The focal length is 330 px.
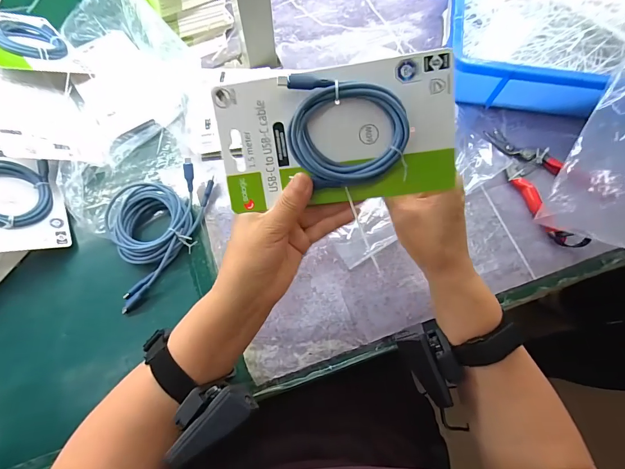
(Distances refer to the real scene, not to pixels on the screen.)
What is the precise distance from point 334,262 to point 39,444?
1.212ft

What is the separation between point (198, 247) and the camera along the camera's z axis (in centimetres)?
39.7

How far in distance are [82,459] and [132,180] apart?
292 mm

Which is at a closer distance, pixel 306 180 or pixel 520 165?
pixel 306 180

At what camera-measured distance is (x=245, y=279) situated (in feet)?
0.840

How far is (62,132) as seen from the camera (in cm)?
40.8

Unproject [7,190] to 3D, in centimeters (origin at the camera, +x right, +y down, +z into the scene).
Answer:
(-34.6, -5.0, 37.7)

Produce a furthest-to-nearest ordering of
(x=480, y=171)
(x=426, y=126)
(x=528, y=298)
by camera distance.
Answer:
(x=480, y=171) > (x=528, y=298) > (x=426, y=126)

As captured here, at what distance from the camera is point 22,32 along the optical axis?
440 mm

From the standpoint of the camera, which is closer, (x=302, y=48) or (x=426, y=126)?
(x=426, y=126)

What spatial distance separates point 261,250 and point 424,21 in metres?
0.472

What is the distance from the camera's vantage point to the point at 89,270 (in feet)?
1.271

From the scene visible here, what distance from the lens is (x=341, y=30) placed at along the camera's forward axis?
19.80 inches

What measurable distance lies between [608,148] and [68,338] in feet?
1.986

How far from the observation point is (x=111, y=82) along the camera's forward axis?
456mm

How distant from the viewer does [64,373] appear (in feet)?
1.177

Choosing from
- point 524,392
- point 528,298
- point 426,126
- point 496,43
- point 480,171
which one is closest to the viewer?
point 426,126

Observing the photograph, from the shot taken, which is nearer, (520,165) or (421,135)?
(421,135)

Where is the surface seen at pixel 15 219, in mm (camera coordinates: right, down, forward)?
(-324, -16, 363)

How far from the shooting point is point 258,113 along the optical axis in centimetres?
25.8

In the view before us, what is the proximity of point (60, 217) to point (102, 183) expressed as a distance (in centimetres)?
6.1

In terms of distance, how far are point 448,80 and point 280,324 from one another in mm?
277

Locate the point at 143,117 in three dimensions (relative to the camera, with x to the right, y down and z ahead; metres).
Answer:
(-0.235, -0.162, 0.462)
